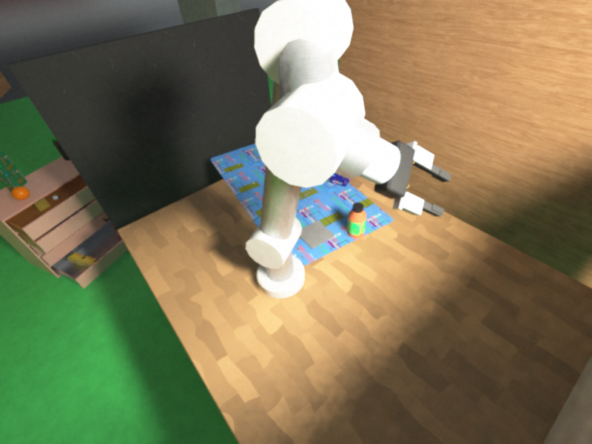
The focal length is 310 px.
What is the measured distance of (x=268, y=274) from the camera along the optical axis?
2.522ft

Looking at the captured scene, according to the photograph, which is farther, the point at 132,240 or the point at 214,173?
the point at 214,173

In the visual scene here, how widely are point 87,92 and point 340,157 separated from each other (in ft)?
3.37

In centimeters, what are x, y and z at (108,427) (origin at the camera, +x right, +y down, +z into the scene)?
(-69.3, 75.9, 114.5)

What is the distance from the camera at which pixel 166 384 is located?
1.24 metres

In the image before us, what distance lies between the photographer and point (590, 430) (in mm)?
416

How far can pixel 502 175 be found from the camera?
38.40 inches

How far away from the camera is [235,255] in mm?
890

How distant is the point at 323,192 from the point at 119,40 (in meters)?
0.80

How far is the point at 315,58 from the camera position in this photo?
34.0 cm

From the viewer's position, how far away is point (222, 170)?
47.82 inches

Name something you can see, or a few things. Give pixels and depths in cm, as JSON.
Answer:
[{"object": "tile", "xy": [315, 234], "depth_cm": 92.1}, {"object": "bottle", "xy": [357, 221], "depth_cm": 85.7}]

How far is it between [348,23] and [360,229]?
567 millimetres

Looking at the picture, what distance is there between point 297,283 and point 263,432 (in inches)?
12.34

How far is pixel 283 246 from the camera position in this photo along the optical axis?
660 millimetres

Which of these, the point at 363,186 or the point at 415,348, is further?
the point at 363,186

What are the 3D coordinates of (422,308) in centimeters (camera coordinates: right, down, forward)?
(29.9, 20.3, 73.0)

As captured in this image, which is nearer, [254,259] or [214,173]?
[254,259]
